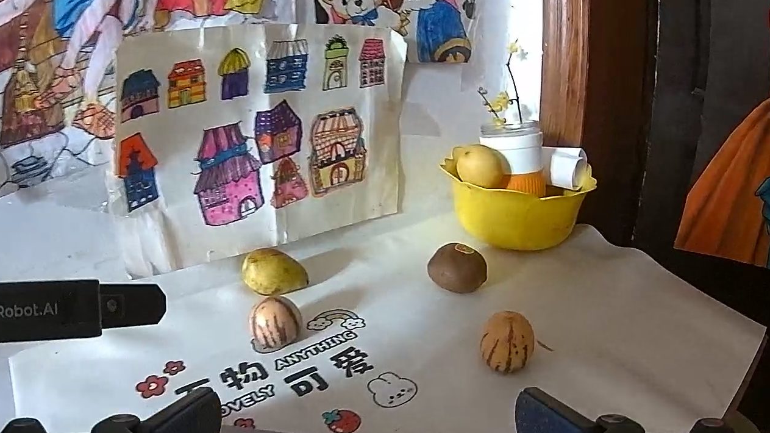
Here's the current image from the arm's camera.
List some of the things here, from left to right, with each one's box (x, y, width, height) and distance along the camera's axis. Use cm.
- drawing of houses: [118, 133, 41, 80]; 41.8 cm
- drawing of houses: [121, 69, 39, 53]; 37.9 cm
- drawing of houses: [168, 59, 39, 50]; 40.3 cm
- drawing of houses: [194, 123, 71, 103]; 48.7 cm
- drawing of houses: [218, 48, 33, 53]; 42.7 cm
- drawing of houses: [255, 101, 47, 63]; 48.7 cm
- drawing of houses: [264, 40, 44, 54]; 45.9 cm
- drawing of houses: [271, 157, 37, 52]; 52.5 cm
- drawing of houses: [309, 109, 57, 87]; 54.9 cm
- drawing of houses: [323, 36, 26, 55]; 48.5 cm
- drawing of houses: [360, 38, 26, 50]; 51.4 cm
- small brown round fruit: [427, 243, 61, 51]; 48.4 cm
- yellow plastic bowl: [441, 159, 156, 92]; 53.7 cm
- small brown round fruit: [480, 311, 56, 63]; 36.9 cm

